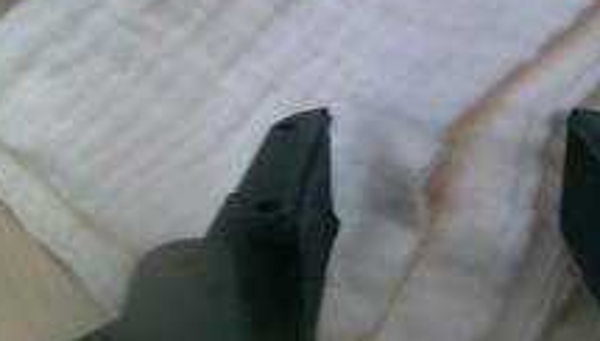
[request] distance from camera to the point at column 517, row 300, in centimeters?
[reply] 8.9 centimetres.
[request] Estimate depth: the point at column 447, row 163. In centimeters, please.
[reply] 9.4 centimetres.
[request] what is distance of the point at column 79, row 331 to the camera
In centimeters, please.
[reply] 13.8 centimetres.
